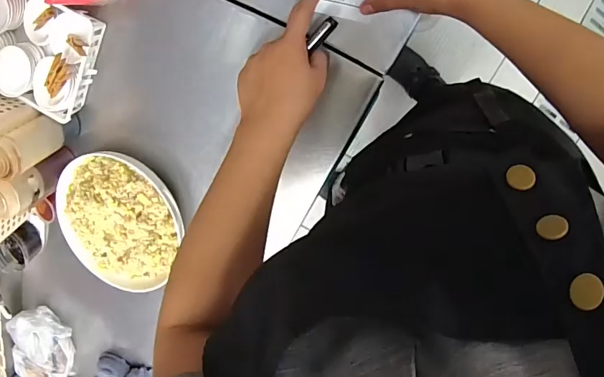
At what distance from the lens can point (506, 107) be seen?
42.8 centimetres

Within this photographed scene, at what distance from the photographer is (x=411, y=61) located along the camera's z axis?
47.73 inches

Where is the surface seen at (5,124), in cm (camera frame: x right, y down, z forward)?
(-40.9, -9.6, 50.7)

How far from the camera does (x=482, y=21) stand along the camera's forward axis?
1.164ft

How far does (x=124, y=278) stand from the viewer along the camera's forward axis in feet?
2.225

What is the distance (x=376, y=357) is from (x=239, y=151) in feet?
0.877

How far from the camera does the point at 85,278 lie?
104.9cm

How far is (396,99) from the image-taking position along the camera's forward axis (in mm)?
1220

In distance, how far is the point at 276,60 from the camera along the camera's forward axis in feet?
1.398

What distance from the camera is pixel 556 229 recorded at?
17.5cm

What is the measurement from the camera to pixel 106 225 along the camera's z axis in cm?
61.0

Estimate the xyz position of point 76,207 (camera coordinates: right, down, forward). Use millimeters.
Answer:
(-336, 24, 599)

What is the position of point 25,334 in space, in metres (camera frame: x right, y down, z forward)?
(-0.599, 0.305, 0.778)
